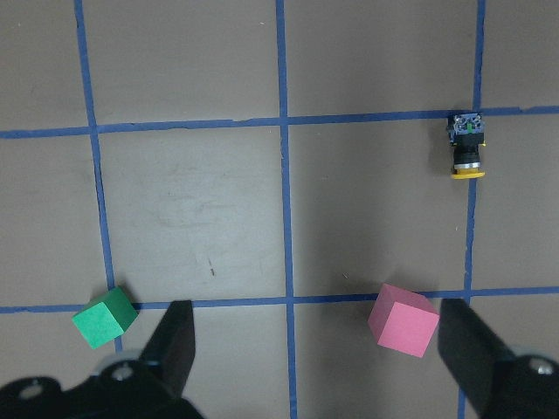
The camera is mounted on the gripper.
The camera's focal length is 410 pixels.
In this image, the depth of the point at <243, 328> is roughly 21.9 inches.
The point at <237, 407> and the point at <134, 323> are 7.4 inches apart.
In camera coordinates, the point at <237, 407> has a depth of 22.8 inches.
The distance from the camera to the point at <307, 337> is 22.0 inches.
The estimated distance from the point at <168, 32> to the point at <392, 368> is 20.7 inches.
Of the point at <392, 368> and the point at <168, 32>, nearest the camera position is the point at <168, 32>.
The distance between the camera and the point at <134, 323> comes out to 21.8 inches.
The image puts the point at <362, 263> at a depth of 21.2 inches.
